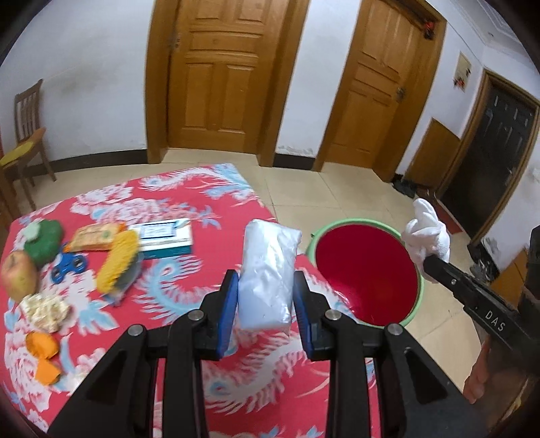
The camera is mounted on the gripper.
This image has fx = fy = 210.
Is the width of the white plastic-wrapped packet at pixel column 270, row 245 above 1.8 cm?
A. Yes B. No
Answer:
A
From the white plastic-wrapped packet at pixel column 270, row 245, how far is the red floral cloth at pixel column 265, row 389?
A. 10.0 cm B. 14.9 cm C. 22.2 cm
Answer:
B
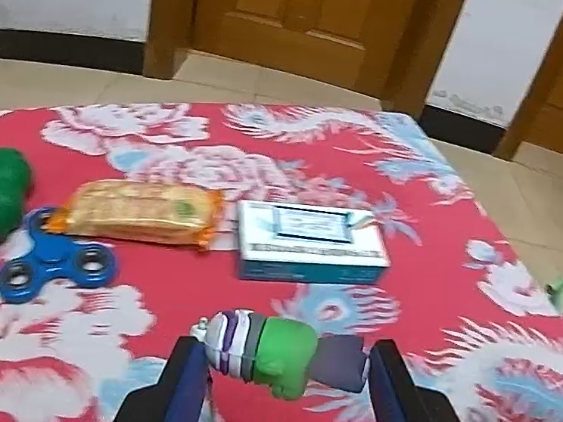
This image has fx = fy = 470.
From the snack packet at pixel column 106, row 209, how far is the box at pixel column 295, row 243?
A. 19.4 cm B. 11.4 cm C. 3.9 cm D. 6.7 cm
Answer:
B
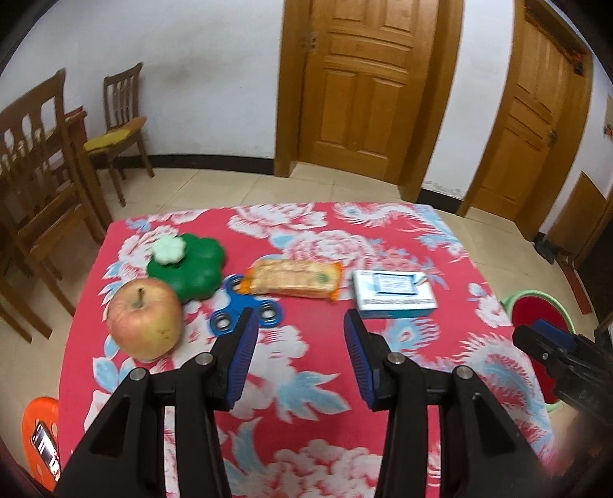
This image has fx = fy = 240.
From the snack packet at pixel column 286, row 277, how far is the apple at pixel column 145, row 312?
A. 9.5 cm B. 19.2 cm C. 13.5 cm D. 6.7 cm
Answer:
C
